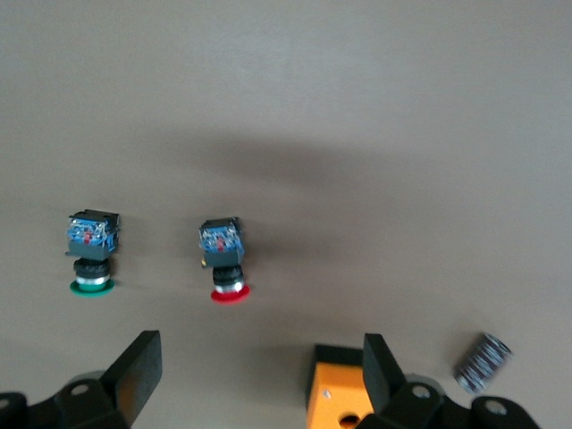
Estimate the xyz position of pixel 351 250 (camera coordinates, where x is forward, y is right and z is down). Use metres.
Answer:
(0.348, 0.064, 0.035)

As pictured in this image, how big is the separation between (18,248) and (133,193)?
13.6cm

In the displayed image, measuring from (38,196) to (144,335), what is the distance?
0.877 feet

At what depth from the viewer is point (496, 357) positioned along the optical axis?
36.2 centimetres

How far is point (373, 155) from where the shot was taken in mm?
319

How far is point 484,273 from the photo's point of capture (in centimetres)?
35.7

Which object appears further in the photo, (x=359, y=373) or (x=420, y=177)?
(x=359, y=373)

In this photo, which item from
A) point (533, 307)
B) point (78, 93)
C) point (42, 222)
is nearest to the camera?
point (78, 93)

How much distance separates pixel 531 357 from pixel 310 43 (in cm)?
41.4

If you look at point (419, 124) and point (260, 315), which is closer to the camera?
point (419, 124)

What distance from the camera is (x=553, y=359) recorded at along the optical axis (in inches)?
15.41

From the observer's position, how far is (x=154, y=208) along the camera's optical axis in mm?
334

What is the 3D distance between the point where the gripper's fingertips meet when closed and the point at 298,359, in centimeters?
24.8

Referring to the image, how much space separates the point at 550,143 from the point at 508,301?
0.167m

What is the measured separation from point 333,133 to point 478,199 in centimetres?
15.6

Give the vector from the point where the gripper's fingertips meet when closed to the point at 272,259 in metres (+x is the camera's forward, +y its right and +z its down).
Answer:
(0.187, -0.005, -0.015)

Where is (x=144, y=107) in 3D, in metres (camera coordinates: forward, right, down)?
(0.305, -0.127, -0.096)

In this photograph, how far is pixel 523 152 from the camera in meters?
0.319

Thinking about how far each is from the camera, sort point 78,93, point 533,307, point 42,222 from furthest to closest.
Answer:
point 533,307, point 42,222, point 78,93

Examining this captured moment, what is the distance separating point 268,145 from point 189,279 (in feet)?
0.527

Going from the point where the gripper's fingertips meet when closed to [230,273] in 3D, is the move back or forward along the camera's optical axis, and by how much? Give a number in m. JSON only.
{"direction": "forward", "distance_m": 0.162}

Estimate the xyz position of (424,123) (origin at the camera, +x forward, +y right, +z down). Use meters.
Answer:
(0.311, 0.122, -0.083)

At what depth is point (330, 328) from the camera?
37.6 centimetres

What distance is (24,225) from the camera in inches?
13.27

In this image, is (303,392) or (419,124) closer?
(419,124)

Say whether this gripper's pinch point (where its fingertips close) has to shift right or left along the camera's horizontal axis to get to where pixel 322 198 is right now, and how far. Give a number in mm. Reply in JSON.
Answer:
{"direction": "right", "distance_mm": 43}

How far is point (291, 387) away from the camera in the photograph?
1.315 ft
